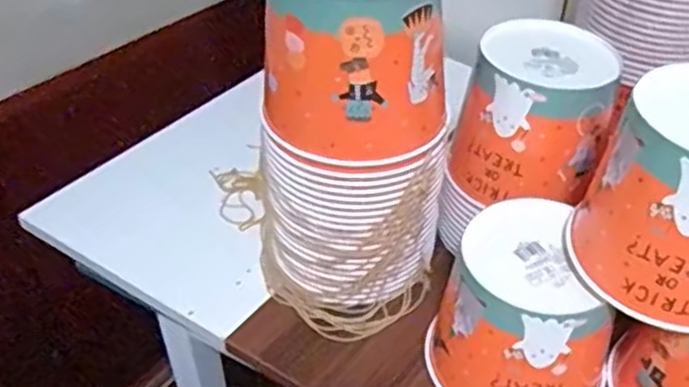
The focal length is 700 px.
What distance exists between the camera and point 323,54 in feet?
1.740

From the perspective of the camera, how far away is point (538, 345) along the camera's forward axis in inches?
20.13

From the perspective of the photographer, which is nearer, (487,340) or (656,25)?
(487,340)

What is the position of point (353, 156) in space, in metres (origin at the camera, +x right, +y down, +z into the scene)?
(0.009, -0.029, 0.575)

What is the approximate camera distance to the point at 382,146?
572 millimetres

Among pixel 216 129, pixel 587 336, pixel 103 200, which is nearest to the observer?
pixel 587 336

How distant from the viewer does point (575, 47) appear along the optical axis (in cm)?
65.0

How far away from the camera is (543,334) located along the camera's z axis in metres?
0.505

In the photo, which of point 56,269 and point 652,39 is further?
point 56,269

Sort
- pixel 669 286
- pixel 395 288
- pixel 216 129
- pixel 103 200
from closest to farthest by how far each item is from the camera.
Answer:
pixel 669 286 < pixel 395 288 < pixel 103 200 < pixel 216 129

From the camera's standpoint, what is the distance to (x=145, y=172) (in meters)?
0.899

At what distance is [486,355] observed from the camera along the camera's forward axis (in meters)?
0.538

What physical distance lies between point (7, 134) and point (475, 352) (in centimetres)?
74.6

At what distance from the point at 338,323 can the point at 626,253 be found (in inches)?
11.30

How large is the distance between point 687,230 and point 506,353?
168 mm

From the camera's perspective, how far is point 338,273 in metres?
0.652

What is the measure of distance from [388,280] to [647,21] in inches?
15.10

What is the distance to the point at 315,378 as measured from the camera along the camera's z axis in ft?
2.037

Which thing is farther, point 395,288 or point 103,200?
point 103,200

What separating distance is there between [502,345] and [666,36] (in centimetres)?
40.0

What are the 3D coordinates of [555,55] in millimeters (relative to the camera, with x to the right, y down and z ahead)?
(199, -129, 644)

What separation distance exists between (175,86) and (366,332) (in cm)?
59.1

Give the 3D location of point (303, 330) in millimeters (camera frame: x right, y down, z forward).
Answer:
(-36, 128, 658)
